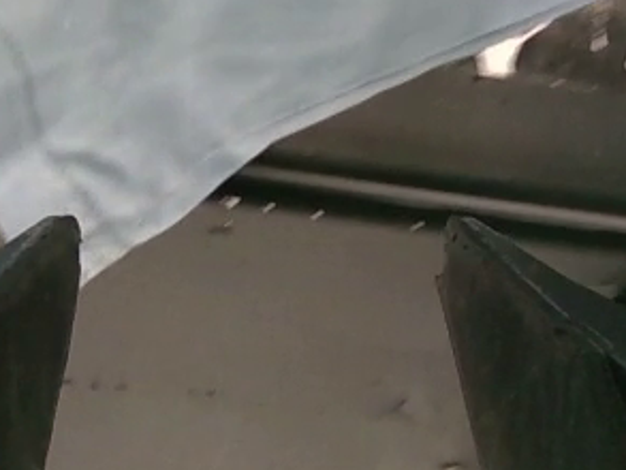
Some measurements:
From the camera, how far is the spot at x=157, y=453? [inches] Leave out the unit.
9.8
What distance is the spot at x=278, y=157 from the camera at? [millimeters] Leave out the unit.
213
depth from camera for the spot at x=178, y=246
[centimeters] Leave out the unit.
21.6
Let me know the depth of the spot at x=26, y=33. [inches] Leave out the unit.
7.3
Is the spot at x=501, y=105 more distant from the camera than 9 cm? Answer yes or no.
yes
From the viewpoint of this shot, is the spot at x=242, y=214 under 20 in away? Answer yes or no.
yes
